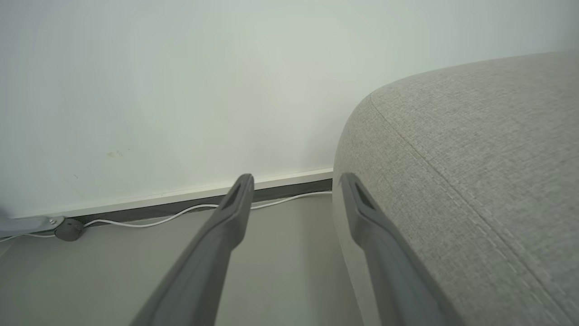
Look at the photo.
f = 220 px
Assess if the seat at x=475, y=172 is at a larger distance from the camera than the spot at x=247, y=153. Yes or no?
No
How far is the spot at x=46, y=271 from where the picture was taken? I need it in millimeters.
451
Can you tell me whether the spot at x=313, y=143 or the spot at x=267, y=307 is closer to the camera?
spot at x=267, y=307
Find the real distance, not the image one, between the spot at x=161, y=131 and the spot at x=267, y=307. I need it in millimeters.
366
